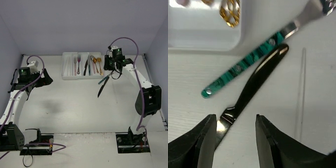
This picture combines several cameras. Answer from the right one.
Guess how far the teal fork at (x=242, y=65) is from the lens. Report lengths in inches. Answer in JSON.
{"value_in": 8.8}
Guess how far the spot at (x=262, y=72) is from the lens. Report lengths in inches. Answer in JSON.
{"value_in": 8.9}
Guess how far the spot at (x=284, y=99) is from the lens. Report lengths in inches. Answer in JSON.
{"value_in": 9.3}
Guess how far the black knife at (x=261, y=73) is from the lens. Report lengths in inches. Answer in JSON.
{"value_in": 8.9}
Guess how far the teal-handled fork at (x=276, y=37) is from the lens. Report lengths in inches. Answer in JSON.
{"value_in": 8.3}
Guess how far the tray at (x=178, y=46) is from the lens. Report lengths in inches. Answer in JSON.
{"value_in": 9.0}
